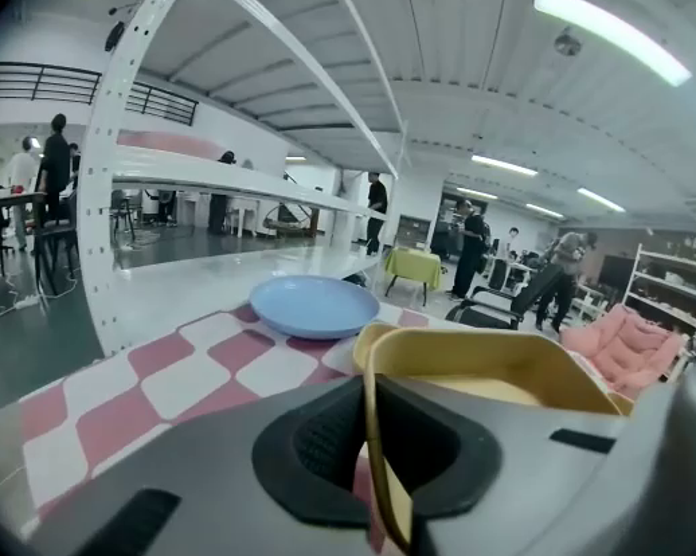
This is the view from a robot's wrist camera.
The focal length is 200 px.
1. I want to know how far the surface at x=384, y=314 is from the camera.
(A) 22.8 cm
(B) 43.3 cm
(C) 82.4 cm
B
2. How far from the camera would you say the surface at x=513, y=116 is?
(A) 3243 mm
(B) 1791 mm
B
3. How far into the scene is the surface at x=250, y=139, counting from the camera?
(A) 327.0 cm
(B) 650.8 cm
A
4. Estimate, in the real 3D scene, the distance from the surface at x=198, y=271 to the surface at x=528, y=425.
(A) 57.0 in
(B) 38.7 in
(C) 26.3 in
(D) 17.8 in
B
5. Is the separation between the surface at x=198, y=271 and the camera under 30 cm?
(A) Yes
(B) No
B
